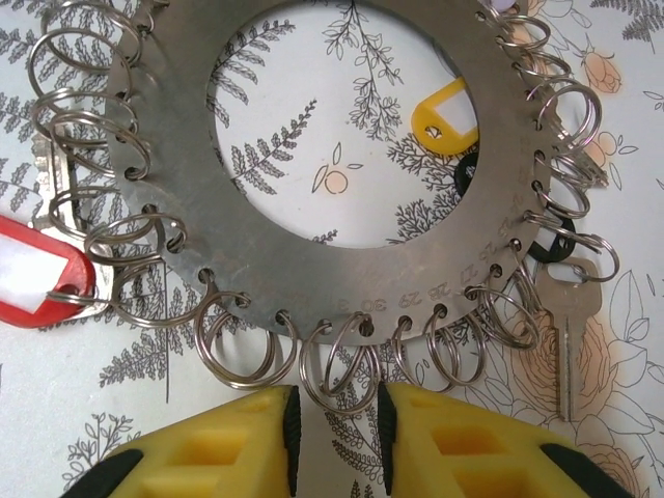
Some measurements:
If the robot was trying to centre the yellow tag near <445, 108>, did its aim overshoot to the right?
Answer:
no
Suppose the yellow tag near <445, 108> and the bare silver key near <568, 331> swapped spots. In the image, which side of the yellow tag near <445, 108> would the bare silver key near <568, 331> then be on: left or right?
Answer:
left
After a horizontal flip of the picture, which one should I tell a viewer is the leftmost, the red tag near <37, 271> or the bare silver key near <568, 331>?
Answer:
the bare silver key
